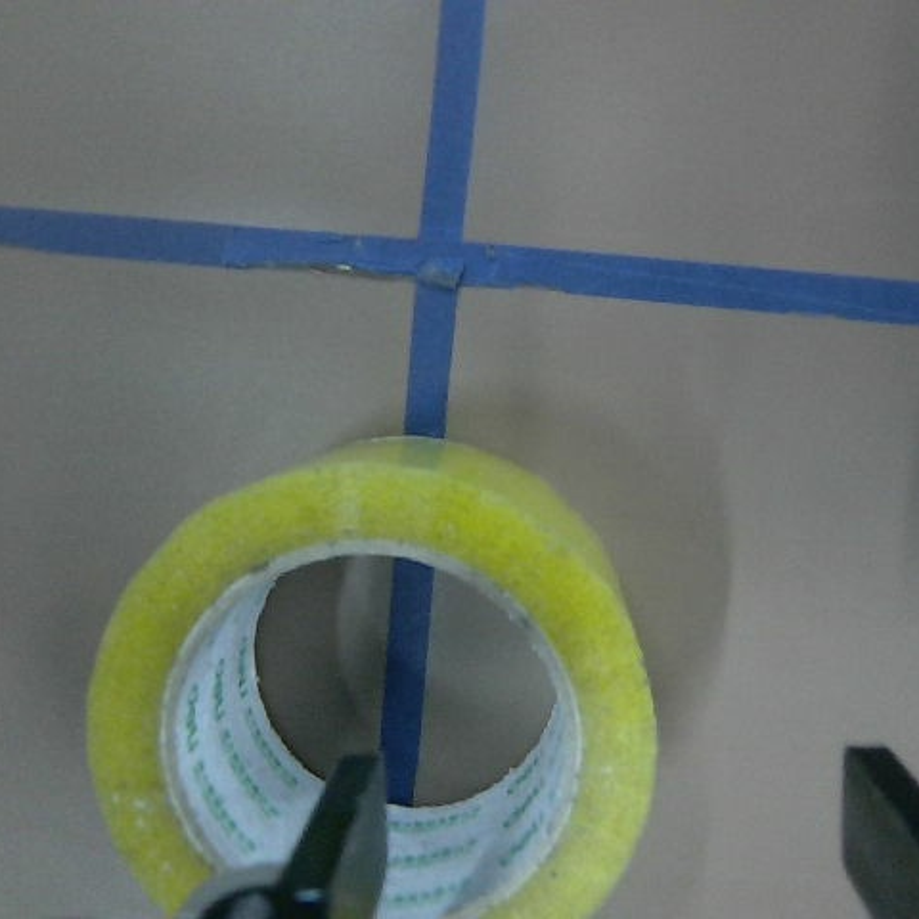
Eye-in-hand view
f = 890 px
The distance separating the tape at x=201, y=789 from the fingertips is 8 cm.
